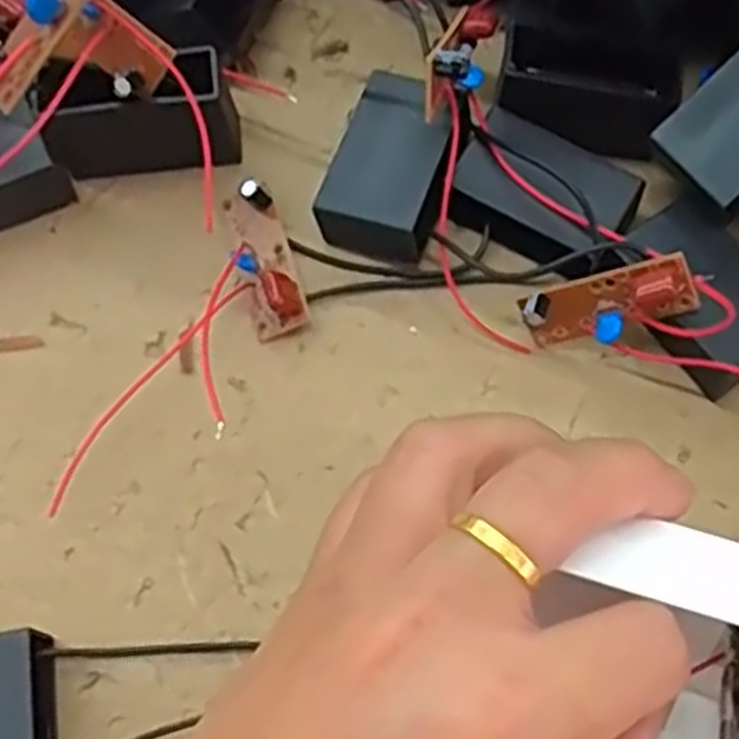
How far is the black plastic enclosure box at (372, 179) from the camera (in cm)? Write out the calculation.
Edge pixels: (415, 79), (357, 254)
Real size ≈ 5.1 cm
Apparent size = sqrt((415 - 357)^2 + (254 - 79)^2) = 184 px
Focal length ≈ 950 px
Depth = focal length * real size / apparent size = 950 * 5.1 / 184 = 26.3 cm
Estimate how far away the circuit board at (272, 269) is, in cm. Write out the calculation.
Edge pixels: (241, 181), (288, 336)
Real size ≈ 4.4 cm
Apparent size = sqrt((288 - 241)^2 + (336 - 181)^2) = 162 px
Depth = focal length * real size / apparent size = 950 * 4.4 / 162 = 25.8 cm
